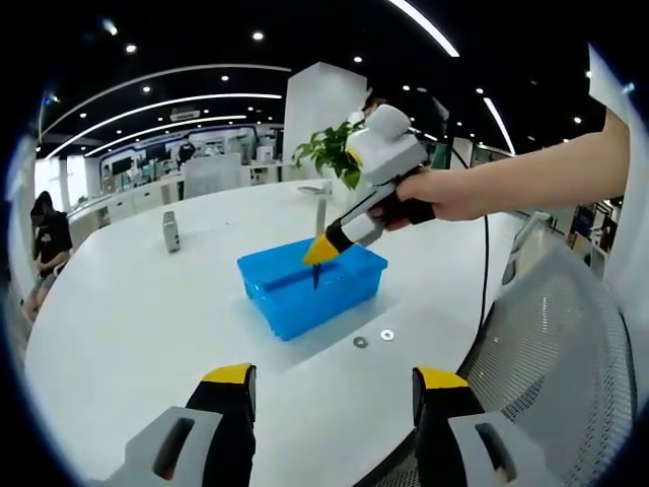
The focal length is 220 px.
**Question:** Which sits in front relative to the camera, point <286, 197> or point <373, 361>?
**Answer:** point <373, 361>

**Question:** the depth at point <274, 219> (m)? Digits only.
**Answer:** 0.562

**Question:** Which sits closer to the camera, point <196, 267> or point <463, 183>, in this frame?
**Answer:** point <463, 183>

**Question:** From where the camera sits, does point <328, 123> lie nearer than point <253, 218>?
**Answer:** No.

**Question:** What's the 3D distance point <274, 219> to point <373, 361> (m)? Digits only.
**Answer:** 0.470

